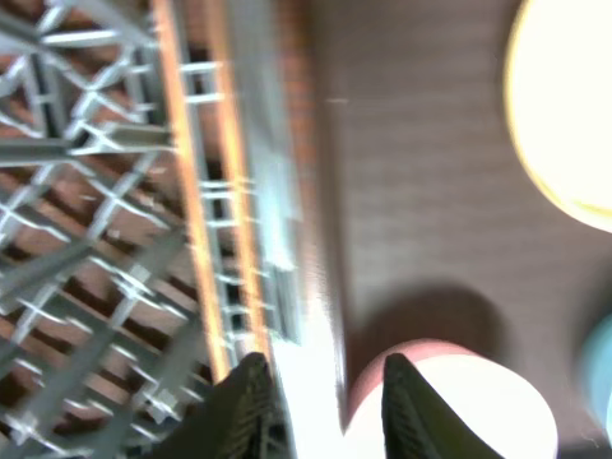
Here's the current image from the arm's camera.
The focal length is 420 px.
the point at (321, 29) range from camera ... 22.5cm
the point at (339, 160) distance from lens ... 24.0cm
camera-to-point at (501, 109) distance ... 24.2cm
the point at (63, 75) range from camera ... 21.1cm
